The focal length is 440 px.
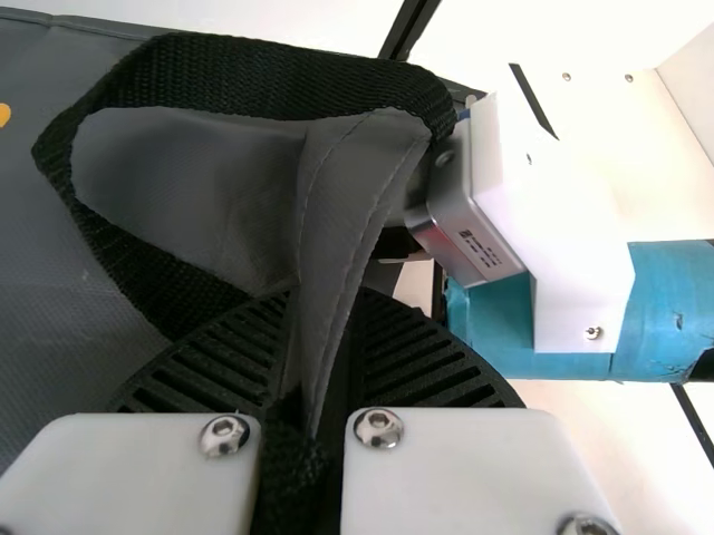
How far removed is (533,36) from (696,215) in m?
0.326

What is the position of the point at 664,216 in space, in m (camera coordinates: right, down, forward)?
(0.395, -0.057, 0.553)

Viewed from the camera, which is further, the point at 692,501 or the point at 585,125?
the point at 585,125

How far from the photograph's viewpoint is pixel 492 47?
1.712 feet

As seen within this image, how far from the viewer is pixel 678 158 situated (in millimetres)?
616

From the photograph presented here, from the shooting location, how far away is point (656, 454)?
0.410 metres

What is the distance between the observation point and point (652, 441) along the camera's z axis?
414 millimetres

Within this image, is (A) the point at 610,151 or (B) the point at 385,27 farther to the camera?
(A) the point at 610,151

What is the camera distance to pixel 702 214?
58.5 centimetres

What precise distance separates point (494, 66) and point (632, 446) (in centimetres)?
45.2

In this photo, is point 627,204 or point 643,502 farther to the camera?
point 627,204

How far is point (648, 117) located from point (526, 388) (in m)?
0.488

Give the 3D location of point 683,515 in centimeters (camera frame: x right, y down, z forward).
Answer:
(29.7, 23.2, 39.4)

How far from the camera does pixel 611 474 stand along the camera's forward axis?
1.264 ft

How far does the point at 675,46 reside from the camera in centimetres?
64.5

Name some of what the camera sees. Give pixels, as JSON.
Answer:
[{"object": "black handle", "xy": [223, 71]}]

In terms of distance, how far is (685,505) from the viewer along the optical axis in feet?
1.310

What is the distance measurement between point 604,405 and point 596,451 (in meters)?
0.046
